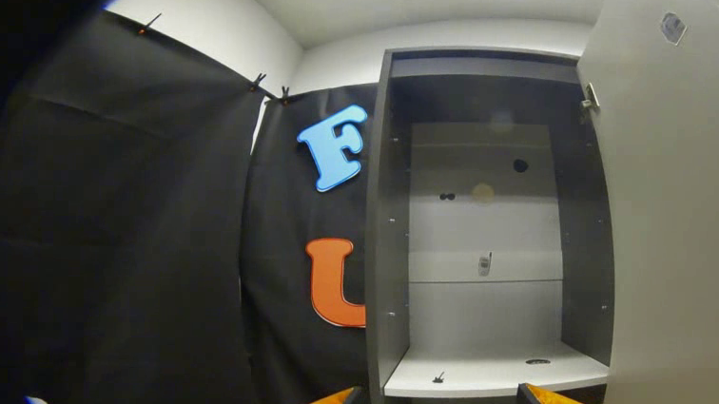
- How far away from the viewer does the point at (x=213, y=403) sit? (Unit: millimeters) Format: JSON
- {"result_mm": 688}
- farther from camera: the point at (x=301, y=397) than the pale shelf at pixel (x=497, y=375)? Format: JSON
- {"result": true}
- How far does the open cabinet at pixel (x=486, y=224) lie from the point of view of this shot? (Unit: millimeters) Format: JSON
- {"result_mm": 603}
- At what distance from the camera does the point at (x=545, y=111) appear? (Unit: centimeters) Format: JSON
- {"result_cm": 54.0}
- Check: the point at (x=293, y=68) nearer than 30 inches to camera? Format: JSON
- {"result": false}
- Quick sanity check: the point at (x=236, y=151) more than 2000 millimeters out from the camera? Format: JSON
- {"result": false}
